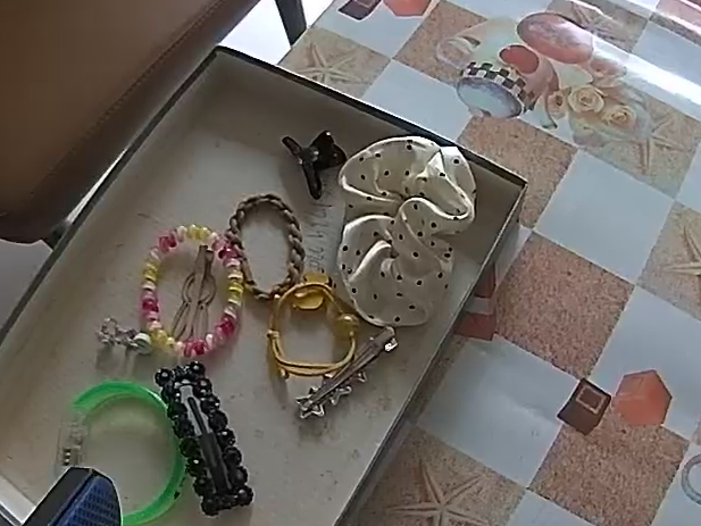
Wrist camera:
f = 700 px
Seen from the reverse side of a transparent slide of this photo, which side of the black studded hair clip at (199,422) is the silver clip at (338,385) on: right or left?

Left.

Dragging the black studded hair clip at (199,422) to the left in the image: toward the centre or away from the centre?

Away from the centre.

